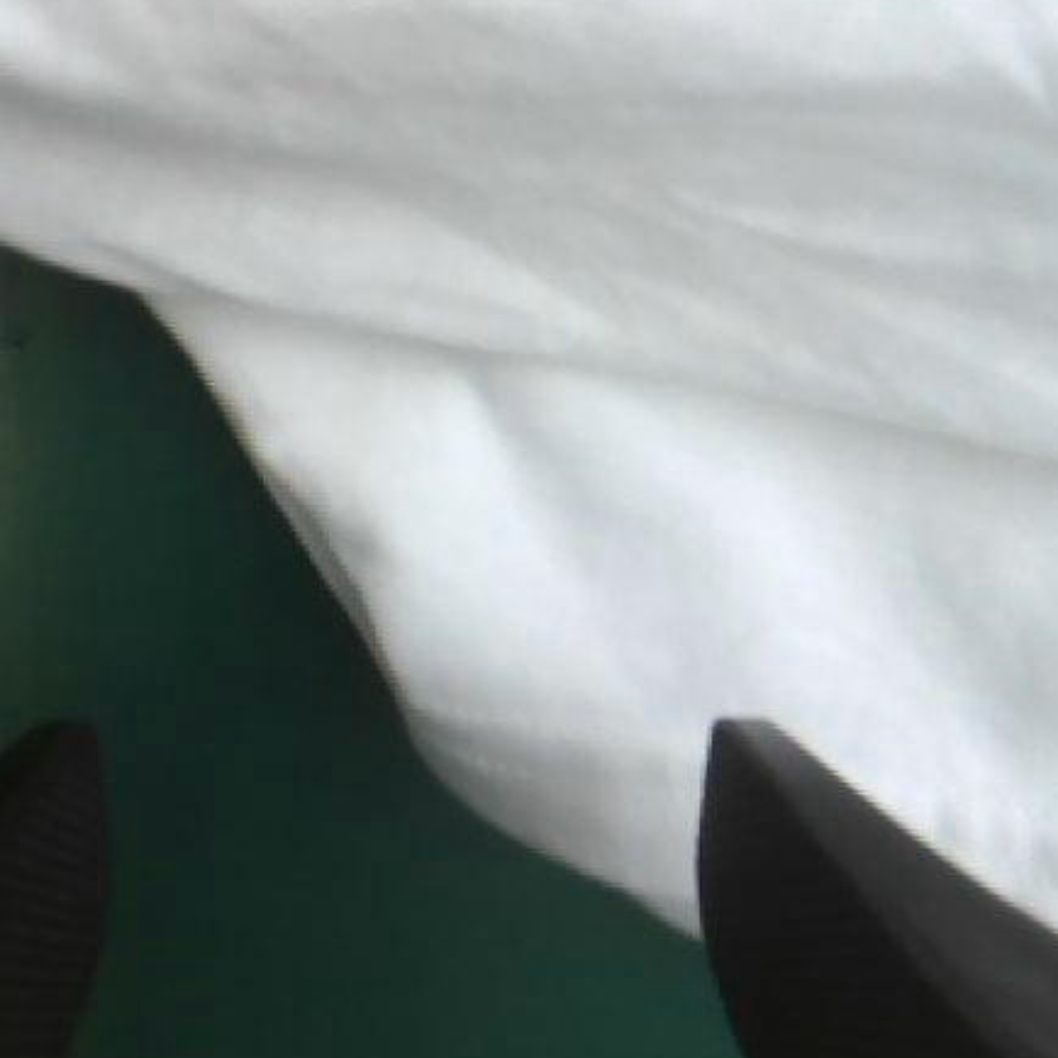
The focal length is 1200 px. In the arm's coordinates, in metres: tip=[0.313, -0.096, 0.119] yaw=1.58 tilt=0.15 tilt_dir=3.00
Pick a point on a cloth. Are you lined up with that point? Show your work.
Cloth: at (688, 340)
Where the gripper would land: (407, 698)
Error right in the image ~ 0.030 m
Error up in the image ~ 0.043 m
Image right, in the arm's axes = (cos(yaw), sin(yaw)) = (cos(1.58), sin(1.58)) = (-0.009, 1.000)
Image up, in the arm's axes = (-sin(yaw), cos(yaw)) = (-1.000, -0.009)
Move = error right * image right + error up * image up = 0.030 * (-0.009, 1.000) + 0.043 * (-1.000, -0.009) = (-0.043, 0.030) m
Target = tip + move = (0.313, -0.096) + (-0.043, 0.030) = (0.270, -0.066) m
Distance to move = sqrt((-0.043)**2 + 0.030**2) = 0.052 m
Lined up (within 0.02 m)? 0.052 >= 0.02, so no
